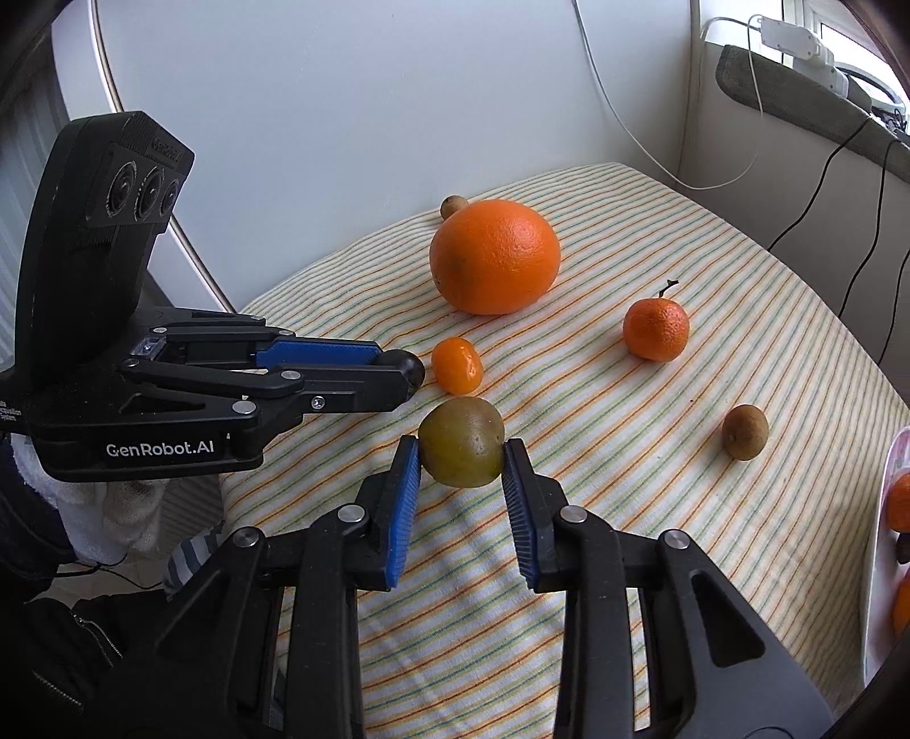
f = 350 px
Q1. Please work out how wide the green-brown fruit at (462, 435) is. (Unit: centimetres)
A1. Approx. 2.8 cm.

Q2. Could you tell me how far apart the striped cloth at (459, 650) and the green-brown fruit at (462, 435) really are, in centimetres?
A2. Approx. 8.6 cm.

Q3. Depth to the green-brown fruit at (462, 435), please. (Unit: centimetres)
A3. Approx. 10.5 cm.

